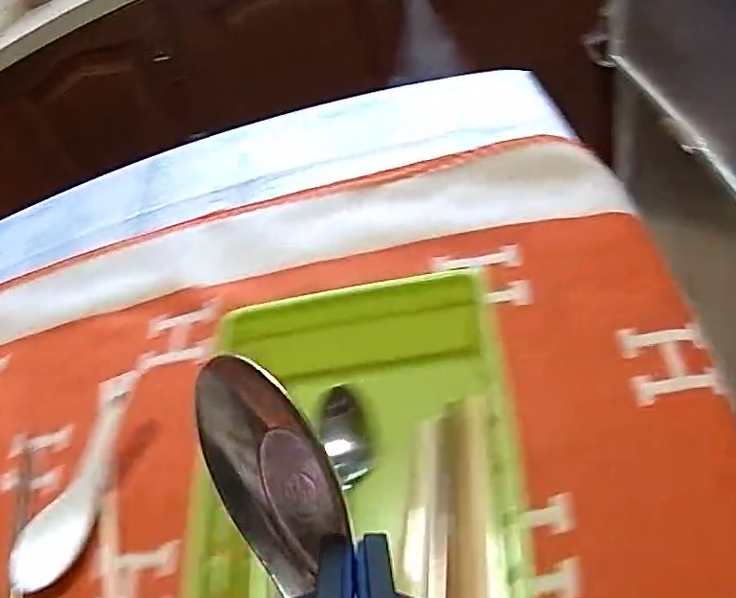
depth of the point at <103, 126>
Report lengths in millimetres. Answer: 960 mm from the camera.
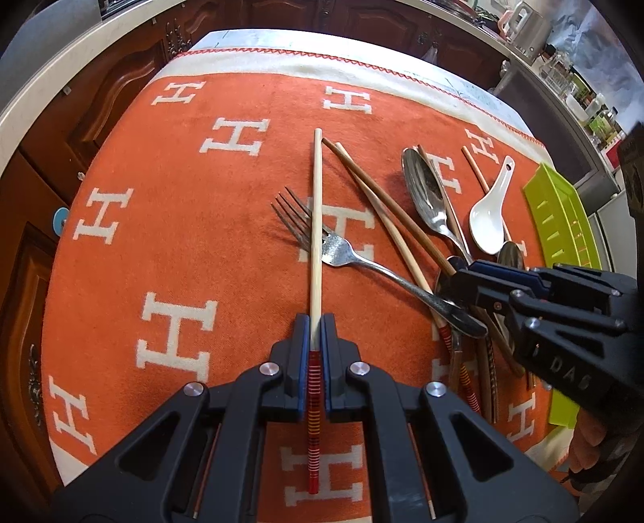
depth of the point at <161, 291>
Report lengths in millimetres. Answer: 122 mm from the camera.
